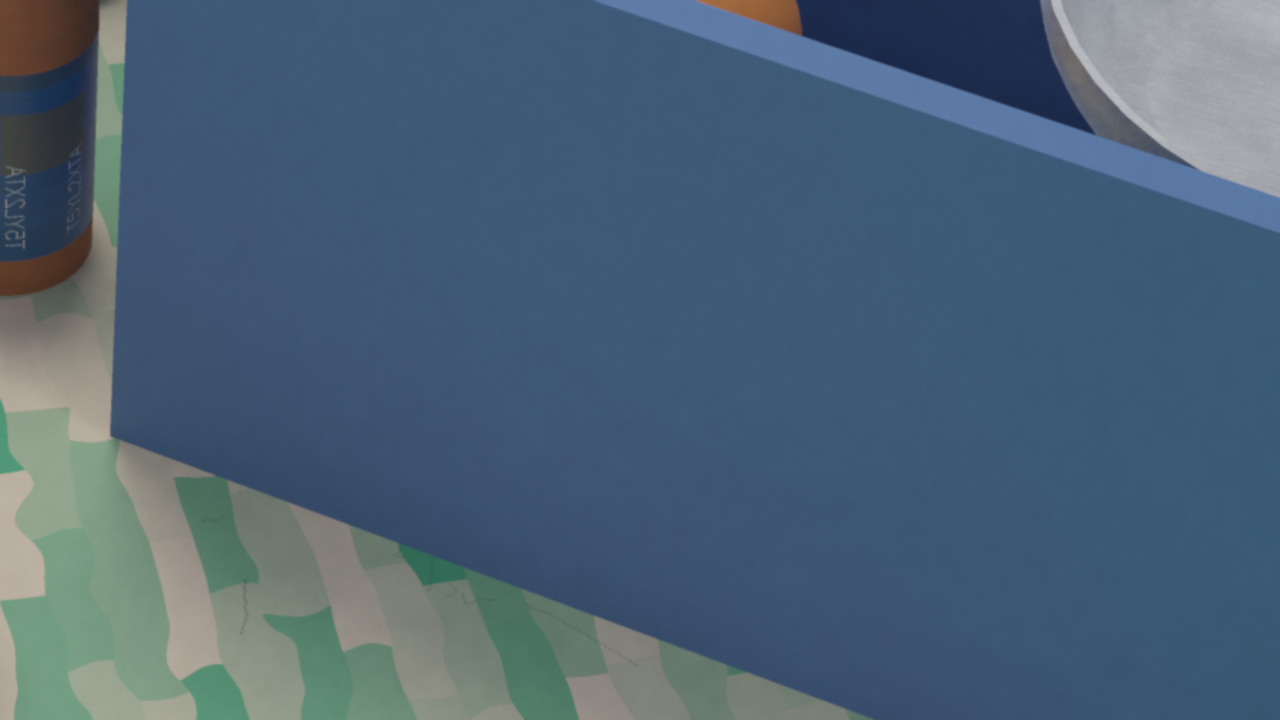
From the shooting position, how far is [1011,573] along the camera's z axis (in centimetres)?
88.2

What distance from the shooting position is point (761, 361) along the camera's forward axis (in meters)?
0.864

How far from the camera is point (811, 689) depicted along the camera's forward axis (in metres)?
0.940

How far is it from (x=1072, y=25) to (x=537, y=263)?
0.187 meters

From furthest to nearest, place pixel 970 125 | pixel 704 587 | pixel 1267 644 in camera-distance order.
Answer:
pixel 704 587, pixel 1267 644, pixel 970 125

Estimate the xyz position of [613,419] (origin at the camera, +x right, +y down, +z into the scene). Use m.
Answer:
(-0.007, 0.017, 0.897)

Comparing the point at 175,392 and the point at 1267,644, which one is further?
the point at 175,392

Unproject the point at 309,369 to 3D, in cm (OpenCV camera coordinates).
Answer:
(-9.6, 0.3, 92.7)

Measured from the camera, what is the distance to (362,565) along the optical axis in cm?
95.3

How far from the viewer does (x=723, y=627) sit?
3.070ft

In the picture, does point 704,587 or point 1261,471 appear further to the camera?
point 704,587

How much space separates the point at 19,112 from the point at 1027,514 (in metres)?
0.329

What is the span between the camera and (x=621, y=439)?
901 millimetres

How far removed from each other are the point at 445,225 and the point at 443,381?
58mm

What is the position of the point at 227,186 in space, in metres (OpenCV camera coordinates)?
(-0.115, -0.049, 0.892)

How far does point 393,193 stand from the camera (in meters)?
0.872

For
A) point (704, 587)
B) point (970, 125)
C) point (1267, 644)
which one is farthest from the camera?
point (704, 587)

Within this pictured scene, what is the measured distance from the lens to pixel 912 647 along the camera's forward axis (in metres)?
0.914

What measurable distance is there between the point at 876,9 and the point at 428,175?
0.315 metres

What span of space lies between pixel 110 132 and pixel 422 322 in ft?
0.733

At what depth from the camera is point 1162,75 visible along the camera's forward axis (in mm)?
957

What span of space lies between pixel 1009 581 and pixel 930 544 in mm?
24

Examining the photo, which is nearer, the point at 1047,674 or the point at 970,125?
the point at 970,125
